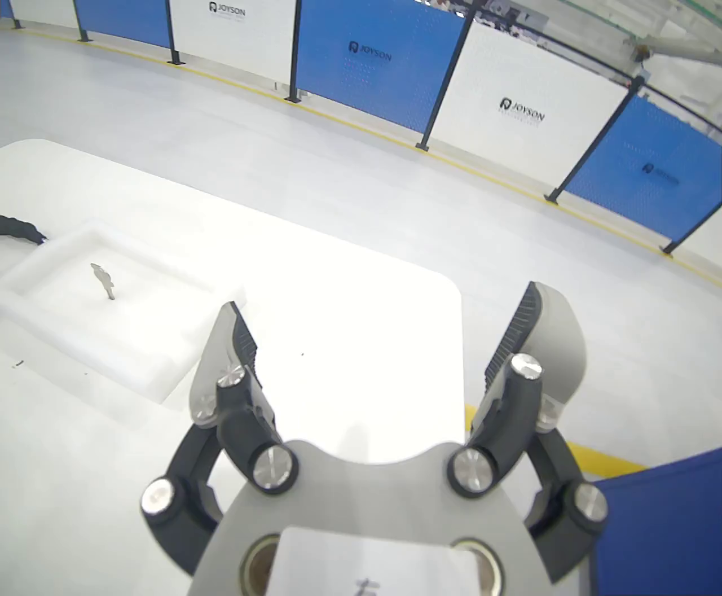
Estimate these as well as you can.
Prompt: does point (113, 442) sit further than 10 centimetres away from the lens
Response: Yes

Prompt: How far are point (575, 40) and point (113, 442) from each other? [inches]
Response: Roughly 128.8 inches

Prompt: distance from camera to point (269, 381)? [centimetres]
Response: Roughly 31.0 centimetres

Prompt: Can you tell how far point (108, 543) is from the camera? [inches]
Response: Roughly 7.3 inches

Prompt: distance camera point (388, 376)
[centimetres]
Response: Roughly 35.4 centimetres

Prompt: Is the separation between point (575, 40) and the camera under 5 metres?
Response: Yes

